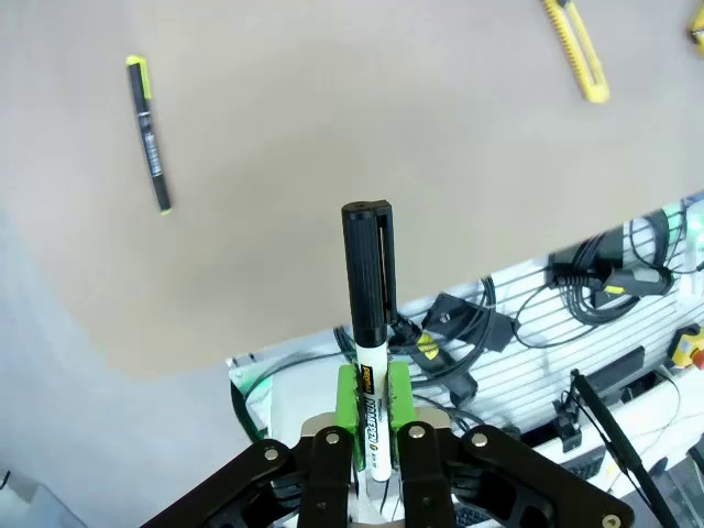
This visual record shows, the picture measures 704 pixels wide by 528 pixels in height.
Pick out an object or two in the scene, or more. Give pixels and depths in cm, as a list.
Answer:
- white marker (367, 275): 12.2 cm

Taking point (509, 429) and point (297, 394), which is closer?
point (297, 394)

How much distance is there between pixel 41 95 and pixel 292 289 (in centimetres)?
29.9

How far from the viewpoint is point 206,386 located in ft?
5.17

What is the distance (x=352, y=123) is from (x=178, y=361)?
30.2 centimetres

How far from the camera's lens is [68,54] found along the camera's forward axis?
235 mm

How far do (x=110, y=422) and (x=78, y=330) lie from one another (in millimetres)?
603

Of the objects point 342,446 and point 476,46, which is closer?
point 342,446

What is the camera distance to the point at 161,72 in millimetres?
257

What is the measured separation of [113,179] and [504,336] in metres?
0.56

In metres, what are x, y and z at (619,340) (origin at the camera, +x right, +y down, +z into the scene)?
(0.520, 0.141, 0.638)

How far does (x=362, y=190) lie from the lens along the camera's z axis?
321 mm

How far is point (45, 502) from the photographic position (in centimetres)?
201.7

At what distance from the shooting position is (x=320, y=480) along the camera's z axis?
86mm

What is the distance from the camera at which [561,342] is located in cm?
62.0

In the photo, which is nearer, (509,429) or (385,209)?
(385,209)

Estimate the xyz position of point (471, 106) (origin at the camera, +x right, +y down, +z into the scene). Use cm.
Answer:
(9.6, -12.9, 29.0)

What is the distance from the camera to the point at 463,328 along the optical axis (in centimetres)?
55.5
